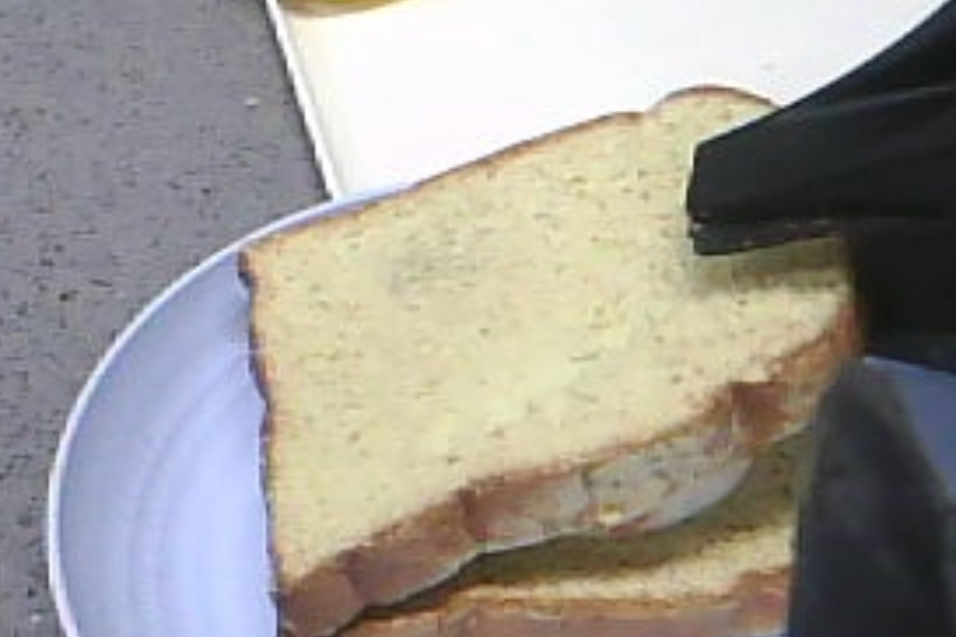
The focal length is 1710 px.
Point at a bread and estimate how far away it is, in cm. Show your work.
Location: (502, 358)
Edges: (262, 445), (839, 248)
Span in the image = √((839 - 262)² + (445 - 248)²) = 610 px
True span ≈ 13.0 cm
Distance from the camera = focal length · true span / span in the image = 1710 · 13.0 / 610 = 36.4 cm
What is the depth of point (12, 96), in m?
0.57
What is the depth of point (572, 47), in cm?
58.9
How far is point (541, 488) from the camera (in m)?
0.35
